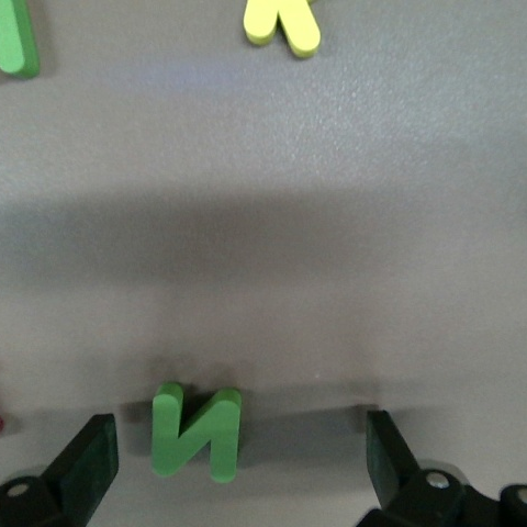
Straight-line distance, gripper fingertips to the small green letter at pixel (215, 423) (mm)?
25 mm
